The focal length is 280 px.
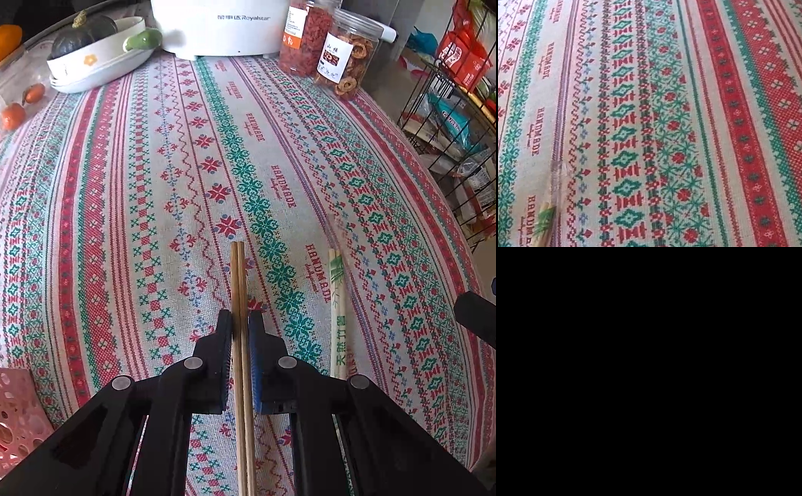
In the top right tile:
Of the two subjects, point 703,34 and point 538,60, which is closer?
point 703,34

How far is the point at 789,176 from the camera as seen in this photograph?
153mm

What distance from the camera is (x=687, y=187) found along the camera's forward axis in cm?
17.2

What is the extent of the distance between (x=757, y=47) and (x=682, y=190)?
0.347 feet

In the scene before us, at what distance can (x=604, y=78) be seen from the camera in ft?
0.79

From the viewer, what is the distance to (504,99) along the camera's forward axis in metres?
0.27

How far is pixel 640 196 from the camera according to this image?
0.18 metres

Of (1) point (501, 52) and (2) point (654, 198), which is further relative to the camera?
(1) point (501, 52)

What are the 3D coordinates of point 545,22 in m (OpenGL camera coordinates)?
(-0.106, 0.102, -0.315)

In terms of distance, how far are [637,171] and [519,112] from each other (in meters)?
0.13

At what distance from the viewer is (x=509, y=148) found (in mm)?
237

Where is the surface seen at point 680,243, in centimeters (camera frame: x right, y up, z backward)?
(1.4, -5.9, -15.6)

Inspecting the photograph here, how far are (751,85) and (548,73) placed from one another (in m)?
0.16

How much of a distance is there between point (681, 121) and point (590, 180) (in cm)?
6.4

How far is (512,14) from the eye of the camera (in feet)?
1.16

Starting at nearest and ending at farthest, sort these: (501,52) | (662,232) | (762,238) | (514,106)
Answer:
(762,238)
(662,232)
(514,106)
(501,52)

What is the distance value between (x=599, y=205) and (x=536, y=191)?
0.164 feet

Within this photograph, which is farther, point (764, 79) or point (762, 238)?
point (764, 79)

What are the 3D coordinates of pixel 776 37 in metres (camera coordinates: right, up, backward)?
(0.080, 0.060, -0.208)

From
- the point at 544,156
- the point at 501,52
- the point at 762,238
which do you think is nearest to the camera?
the point at 762,238

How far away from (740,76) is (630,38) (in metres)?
0.10

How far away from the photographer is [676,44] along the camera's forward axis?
23.5 cm

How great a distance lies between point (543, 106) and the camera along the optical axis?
0.816 feet
